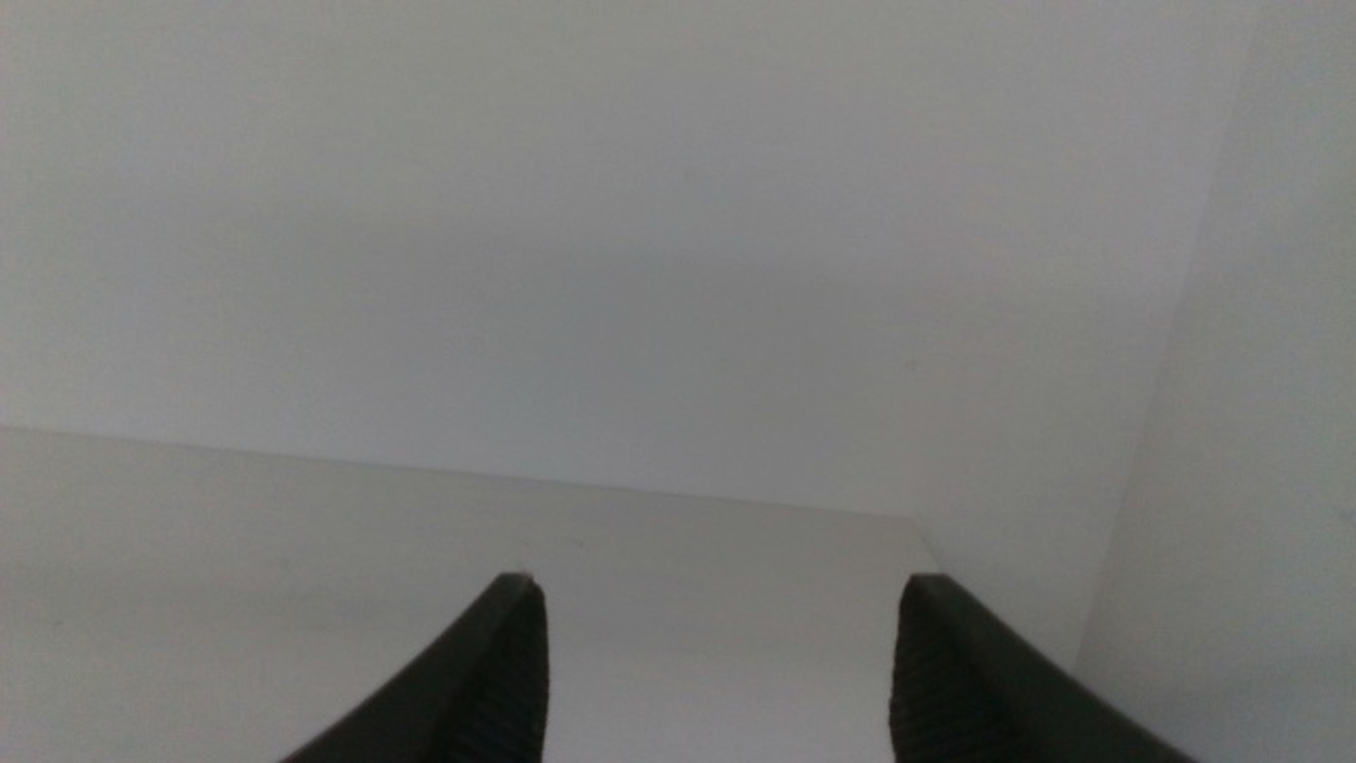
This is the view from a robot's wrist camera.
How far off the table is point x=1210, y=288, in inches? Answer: Its height is 7.4 inches.
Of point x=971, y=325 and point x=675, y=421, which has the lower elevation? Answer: It's point x=675, y=421.
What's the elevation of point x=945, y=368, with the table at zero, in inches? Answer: Its height is 4.5 inches.
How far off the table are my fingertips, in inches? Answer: I'd estimate 8.3 inches.
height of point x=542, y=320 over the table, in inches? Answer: It's 4.6 inches up.
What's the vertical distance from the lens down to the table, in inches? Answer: It's 10.9 inches up.
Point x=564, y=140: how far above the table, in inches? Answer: Its height is 9.3 inches.
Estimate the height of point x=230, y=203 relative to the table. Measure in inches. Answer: Its height is 6.8 inches.
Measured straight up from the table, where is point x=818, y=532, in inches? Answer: Its height is 0.0 inches.
